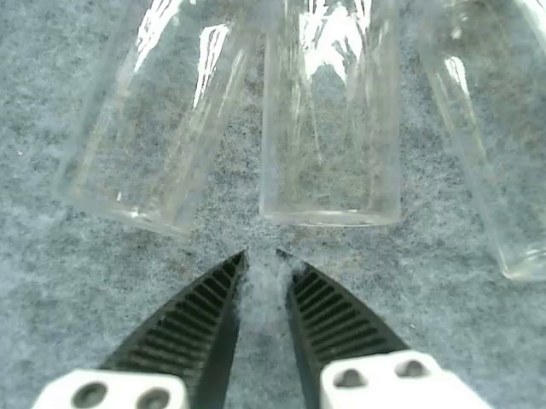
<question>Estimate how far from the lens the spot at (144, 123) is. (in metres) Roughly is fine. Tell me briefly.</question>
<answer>Depth: 0.14m.</answer>
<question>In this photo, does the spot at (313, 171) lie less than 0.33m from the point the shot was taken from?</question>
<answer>yep</answer>
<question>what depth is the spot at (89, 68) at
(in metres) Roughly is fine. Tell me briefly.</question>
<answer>Around 0.14m.</answer>
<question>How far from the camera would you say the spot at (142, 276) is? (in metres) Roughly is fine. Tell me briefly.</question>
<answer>Somewhere near 0.14m.</answer>
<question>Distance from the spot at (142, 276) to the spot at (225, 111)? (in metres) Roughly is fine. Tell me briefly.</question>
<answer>0.07m</answer>
